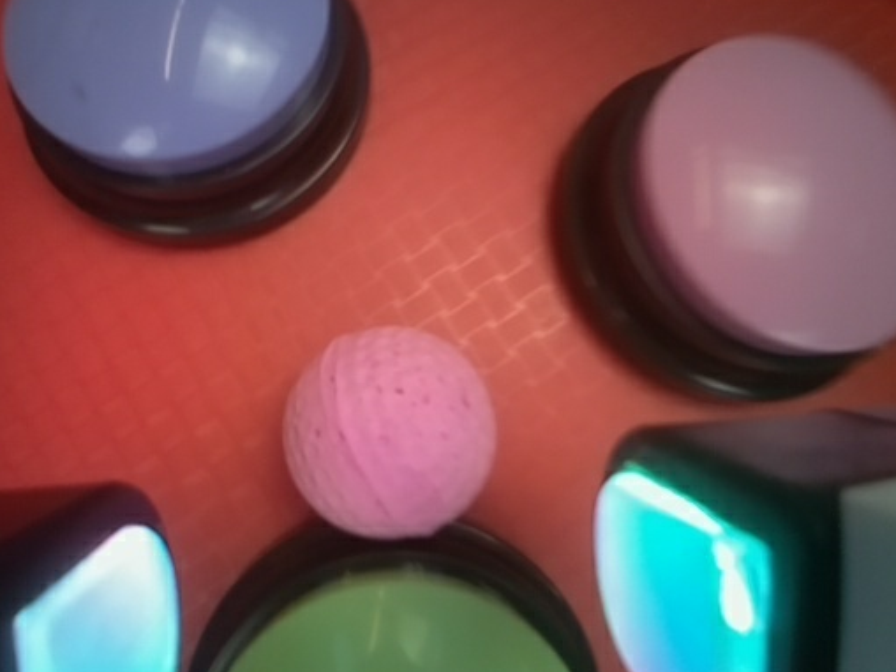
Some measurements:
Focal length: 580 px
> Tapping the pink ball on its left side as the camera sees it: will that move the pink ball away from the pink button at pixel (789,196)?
No
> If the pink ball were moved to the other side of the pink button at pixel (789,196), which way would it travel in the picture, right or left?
Right
